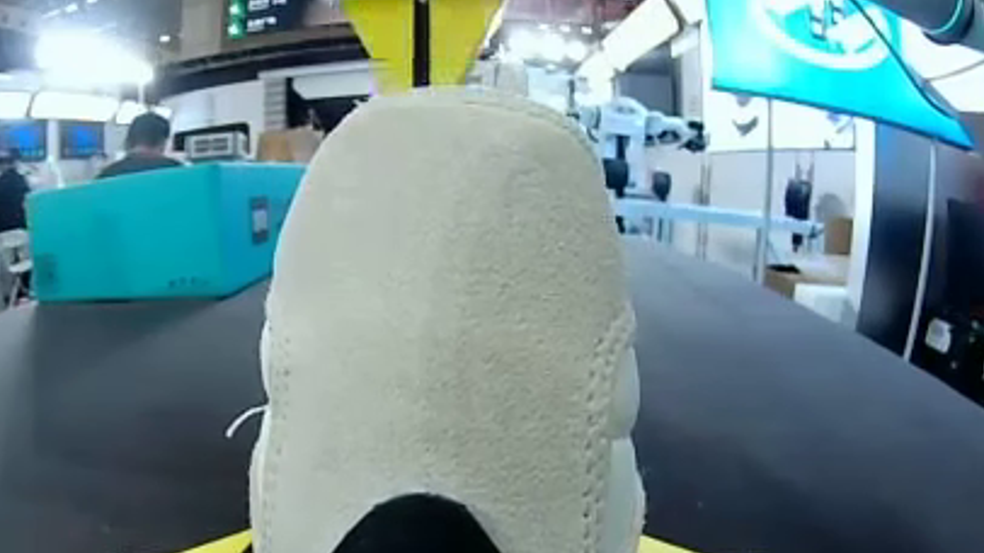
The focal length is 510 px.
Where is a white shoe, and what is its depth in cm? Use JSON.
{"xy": [449, 335], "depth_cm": 7.1}
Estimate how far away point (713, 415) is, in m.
0.247
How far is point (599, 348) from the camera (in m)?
0.071
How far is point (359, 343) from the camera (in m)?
0.073
